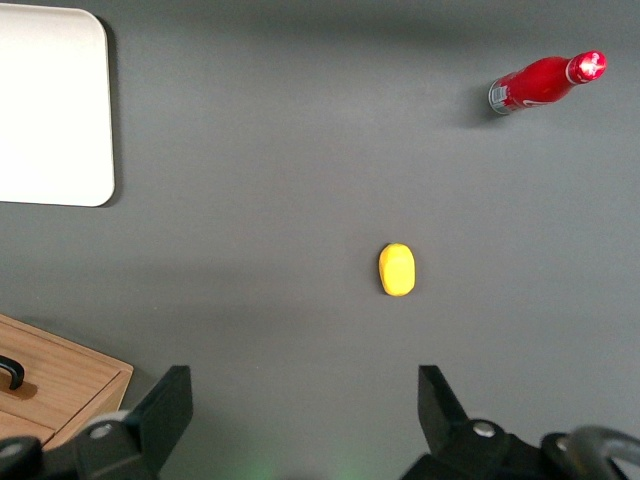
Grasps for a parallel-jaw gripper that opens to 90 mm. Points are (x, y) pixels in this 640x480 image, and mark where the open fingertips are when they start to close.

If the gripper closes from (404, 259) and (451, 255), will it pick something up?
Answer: No

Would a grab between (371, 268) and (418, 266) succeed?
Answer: Yes

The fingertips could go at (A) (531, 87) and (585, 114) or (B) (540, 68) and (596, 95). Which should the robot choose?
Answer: B

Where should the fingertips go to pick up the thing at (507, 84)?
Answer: [[563, 45], [589, 93]]

